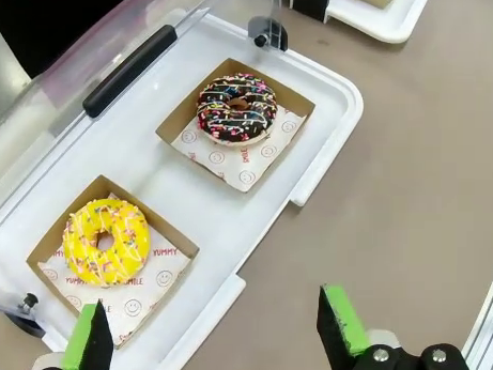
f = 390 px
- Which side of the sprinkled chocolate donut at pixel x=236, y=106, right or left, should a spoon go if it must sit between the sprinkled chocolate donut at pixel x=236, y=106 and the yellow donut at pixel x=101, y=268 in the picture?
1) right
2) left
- 2
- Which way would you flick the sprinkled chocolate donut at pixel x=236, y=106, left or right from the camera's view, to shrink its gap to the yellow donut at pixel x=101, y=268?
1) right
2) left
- 2
